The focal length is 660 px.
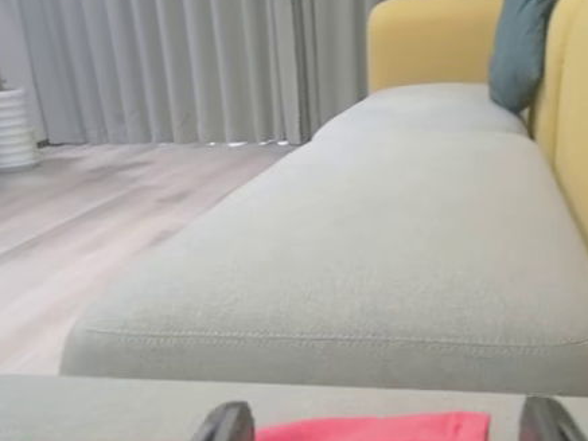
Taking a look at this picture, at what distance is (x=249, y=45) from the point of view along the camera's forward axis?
392.2cm

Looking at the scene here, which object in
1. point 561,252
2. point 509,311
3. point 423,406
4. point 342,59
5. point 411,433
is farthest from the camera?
point 342,59

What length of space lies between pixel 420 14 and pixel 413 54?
149 mm

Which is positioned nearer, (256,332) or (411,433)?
(411,433)

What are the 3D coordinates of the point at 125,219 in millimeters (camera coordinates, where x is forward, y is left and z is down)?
(2501, 590, 9)

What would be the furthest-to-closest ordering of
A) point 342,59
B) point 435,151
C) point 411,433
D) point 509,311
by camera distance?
point 342,59, point 435,151, point 509,311, point 411,433

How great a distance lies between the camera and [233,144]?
13.308ft

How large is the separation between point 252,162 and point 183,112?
89.9 cm

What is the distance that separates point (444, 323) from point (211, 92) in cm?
359.8

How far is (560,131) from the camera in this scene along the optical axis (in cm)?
137.1

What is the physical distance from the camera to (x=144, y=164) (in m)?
3.588

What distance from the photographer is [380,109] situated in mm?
2077

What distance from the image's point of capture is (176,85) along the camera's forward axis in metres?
4.103

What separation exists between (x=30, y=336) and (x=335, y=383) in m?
1.125

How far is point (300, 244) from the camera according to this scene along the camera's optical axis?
2.472 feet

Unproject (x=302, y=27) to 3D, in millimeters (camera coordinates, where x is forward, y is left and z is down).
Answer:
(3833, -59, -997)

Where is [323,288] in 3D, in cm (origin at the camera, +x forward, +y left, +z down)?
(65.4, -2.9, 6.6)

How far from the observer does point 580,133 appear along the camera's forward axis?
1.065 meters

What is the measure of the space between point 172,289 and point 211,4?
346.4 cm

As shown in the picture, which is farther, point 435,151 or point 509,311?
point 435,151

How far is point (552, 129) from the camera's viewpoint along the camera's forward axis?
1552 mm

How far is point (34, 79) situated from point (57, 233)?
222.7 centimetres

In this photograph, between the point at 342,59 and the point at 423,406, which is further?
the point at 342,59
